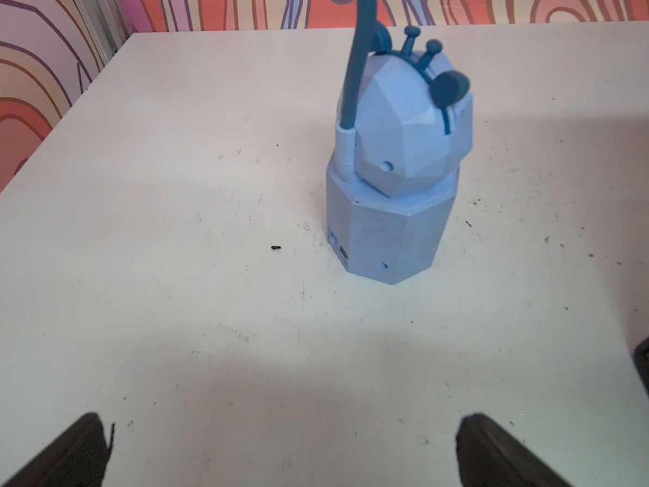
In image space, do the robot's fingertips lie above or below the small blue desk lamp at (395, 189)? below
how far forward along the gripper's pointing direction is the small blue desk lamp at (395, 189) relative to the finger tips 0.072 metres
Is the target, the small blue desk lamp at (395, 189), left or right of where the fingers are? right
